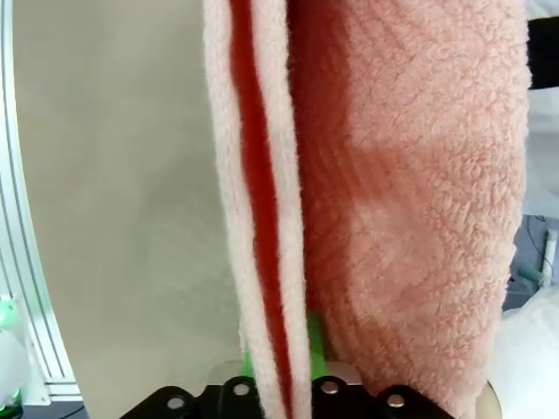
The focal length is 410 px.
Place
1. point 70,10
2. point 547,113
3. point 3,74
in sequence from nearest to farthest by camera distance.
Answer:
point 547,113
point 70,10
point 3,74

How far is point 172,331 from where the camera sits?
1.831ft

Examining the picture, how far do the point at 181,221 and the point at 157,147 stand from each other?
0.10 meters

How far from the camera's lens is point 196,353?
22.48 inches

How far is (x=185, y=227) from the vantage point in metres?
0.53

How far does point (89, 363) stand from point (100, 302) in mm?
111

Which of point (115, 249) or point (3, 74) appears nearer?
point (115, 249)

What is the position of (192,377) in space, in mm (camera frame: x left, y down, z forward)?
(131, 254, 579)

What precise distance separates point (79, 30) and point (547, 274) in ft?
6.80

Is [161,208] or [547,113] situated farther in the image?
[161,208]

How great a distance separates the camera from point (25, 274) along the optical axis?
2.079 ft

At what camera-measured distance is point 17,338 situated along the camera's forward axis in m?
0.64

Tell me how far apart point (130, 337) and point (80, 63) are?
385 mm

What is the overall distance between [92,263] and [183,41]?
316 millimetres

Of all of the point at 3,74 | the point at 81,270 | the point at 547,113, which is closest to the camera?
the point at 547,113

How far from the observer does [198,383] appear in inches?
22.88

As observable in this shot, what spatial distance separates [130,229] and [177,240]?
0.211ft

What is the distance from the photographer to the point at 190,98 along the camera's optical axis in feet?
1.62

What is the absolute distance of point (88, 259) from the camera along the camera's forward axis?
51.5cm

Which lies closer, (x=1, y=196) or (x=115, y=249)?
(x=115, y=249)

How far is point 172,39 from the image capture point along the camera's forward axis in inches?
18.68

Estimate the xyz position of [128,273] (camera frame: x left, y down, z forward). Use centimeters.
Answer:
(20.5, 8.6, 52.9)

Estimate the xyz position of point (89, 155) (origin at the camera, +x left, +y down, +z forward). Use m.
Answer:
(0.243, -0.072, 0.487)
